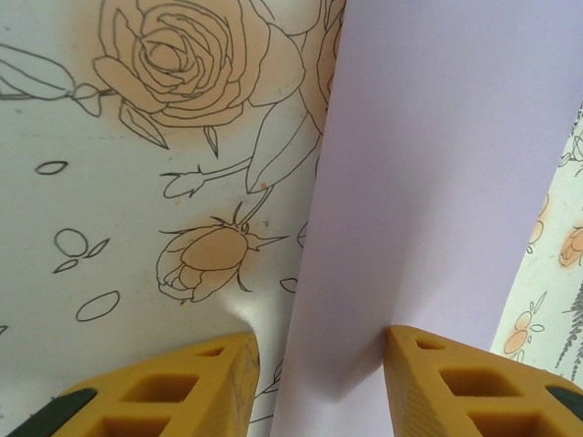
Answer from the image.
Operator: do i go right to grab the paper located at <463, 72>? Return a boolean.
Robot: True
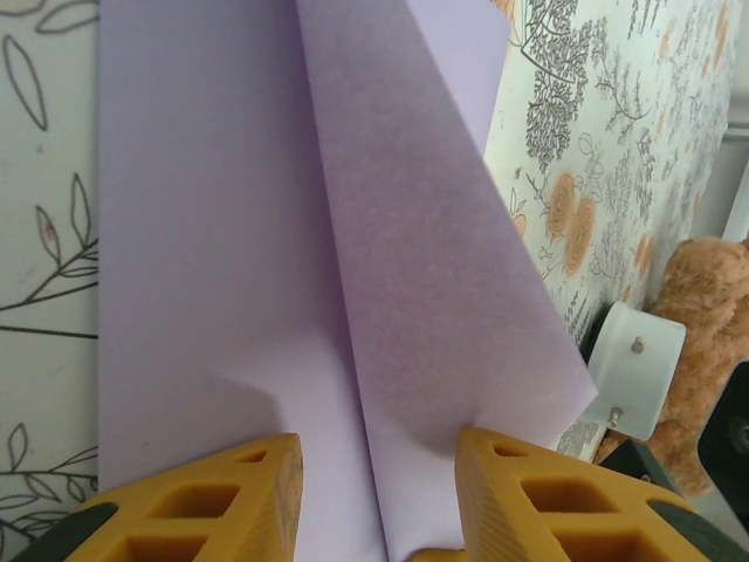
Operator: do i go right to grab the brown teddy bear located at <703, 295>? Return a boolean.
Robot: True
